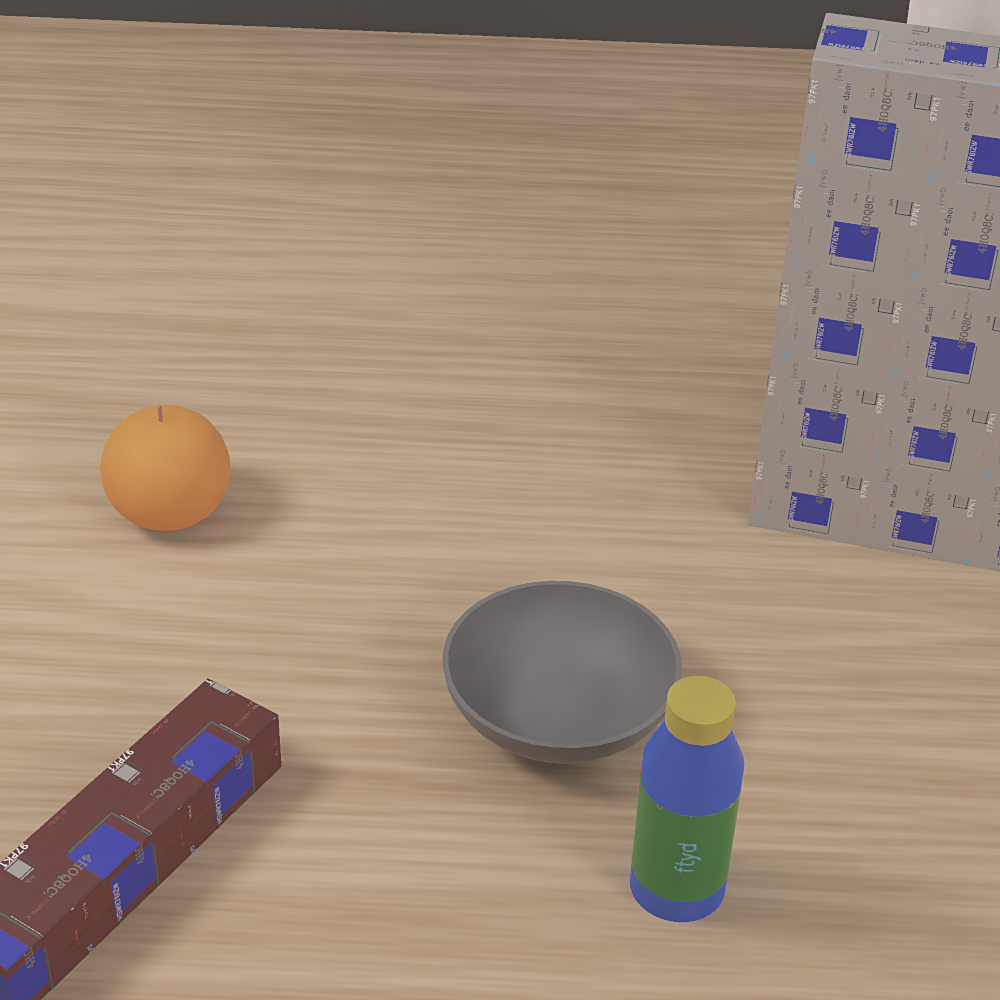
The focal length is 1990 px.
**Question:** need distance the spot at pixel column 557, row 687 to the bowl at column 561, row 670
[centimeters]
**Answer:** 1.3 cm

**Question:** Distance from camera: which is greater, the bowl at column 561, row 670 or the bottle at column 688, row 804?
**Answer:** The bowl

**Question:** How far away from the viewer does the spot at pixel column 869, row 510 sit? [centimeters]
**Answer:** 113.2 cm

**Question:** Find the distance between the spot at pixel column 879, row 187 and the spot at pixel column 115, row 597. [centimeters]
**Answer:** 46.5 cm

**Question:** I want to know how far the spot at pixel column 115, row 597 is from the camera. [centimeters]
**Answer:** 109.8 cm

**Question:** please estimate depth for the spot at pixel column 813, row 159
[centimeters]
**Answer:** 100.6 cm

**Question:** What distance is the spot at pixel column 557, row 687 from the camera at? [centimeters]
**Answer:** 104.8 cm

